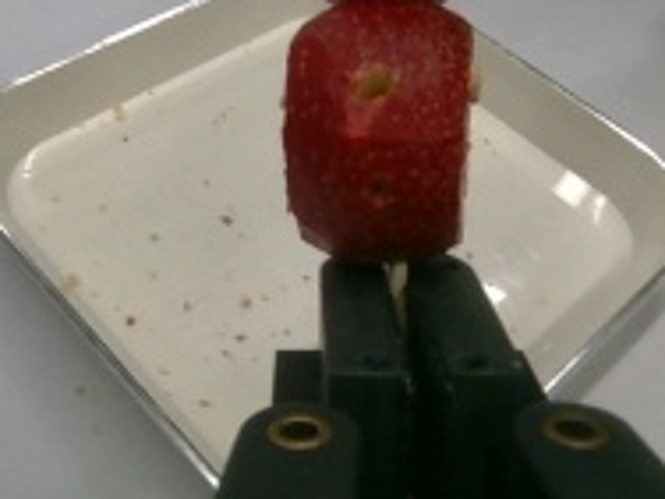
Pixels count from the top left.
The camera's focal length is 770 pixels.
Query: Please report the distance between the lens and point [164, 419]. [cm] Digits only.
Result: 15.0
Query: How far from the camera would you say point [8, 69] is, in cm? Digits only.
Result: 23.1
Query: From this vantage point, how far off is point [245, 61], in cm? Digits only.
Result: 24.2
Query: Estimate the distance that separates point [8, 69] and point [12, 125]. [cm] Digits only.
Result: 3.9
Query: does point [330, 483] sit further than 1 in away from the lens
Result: yep
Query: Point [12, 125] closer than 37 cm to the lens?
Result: yep
